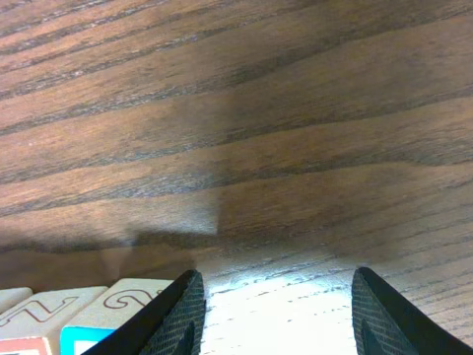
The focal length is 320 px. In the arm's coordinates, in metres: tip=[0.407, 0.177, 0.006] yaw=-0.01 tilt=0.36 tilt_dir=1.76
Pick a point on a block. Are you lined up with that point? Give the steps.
Block: at (22, 333)
Going straight down, the gripper lands at: (277, 272)
Gap right in the image ≈ -0.070 m
Gap up in the image ≈ -0.010 m
Image right, in the arm's axes = (cos(yaw), sin(yaw)) = (cos(-0.01), sin(-0.01)) = (1.000, -0.010)
Image up, in the arm's axes = (-sin(yaw), cos(yaw)) = (0.010, 1.000)
Move = gap right · image right + gap up · image up = -0.070 · (1.000, -0.010) + (-0.010) · (0.010, 1.000) = (-0.070, -0.009) m
New position = tip + move = (0.407, 0.177) + (-0.070, -0.009) = (0.337, 0.168) m
Length of the move = √((-0.070)² + (-0.009)²) = 0.071 m
Lined up (within 0.02 m)? 0.071 ≥ 0.02, so no
